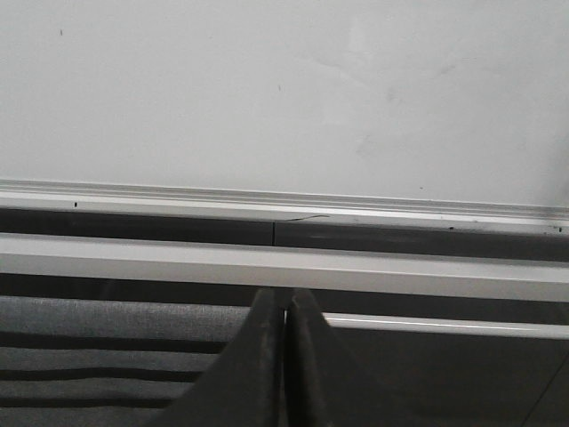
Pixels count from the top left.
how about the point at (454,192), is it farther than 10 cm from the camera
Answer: Yes
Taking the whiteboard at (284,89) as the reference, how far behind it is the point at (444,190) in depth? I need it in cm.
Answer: Approx. 3.4 cm
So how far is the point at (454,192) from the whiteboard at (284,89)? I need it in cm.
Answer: Approx. 11.4 cm
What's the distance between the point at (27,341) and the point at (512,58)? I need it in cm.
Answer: Approx. 36.9 cm
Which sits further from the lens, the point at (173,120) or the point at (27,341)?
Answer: The point at (27,341)
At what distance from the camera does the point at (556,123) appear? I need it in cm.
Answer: Approx. 22.4 cm
